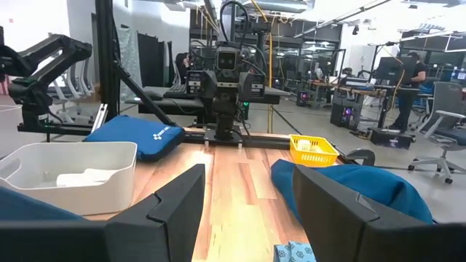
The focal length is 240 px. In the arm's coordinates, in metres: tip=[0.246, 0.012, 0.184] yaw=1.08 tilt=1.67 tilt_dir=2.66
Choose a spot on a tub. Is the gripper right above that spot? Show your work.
Tub: pixel (44, 191)
Where the gripper would land: below the picture
Gap right in the picture ≈ -0.266 m
Gap up in the picture ≈ 0.203 m
Picture right, in the arm's axes = (cos(yaw), sin(yaw)) = (cos(1.08), sin(1.08)) = (0.471, 0.882)
Picture up, in the arm's axes = (-sin(yaw), cos(yaw)) = (-0.882, 0.471)
Move = gap right × picture right + gap up × picture up = -0.266 × (0.471, 0.882) + 0.203 × (-0.882, 0.471) = (-0.304, -0.139) m
Goal = tip + move = (0.246, 0.012) + (-0.304, -0.139) = (-0.058, -0.127) m
Distance to move = √((-0.304)² + (-0.139)²) = 0.334 m
Lined up (within 0.02 m)? 0.334 ≥ 0.02, so no
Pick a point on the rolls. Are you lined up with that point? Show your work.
Rolls: pixel (84, 177)
Where the gripper would land: below the picture
Gap right in the picture ≈ -0.260 m
Gap up in the picture ≈ 0.287 m
Picture right, in the arm's axes = (cos(yaw), sin(yaw)) = (cos(1.08), sin(1.08)) = (0.471, 0.882)
Picture up, in the arm's axes = (-sin(yaw), cos(yaw)) = (-0.882, 0.471)
Move = gap right × picture right + gap up × picture up = -0.260 × (0.471, 0.882) + 0.287 × (-0.882, 0.471) = (-0.376, -0.094) m
Goal = tip + move = (0.246, 0.012) + (-0.376, -0.094) = (-0.130, -0.082) m
Distance to move = √((-0.376)² + (-0.094)²) = 0.388 m
Lined up (within 0.02 m)? 0.388 ≥ 0.02, so no
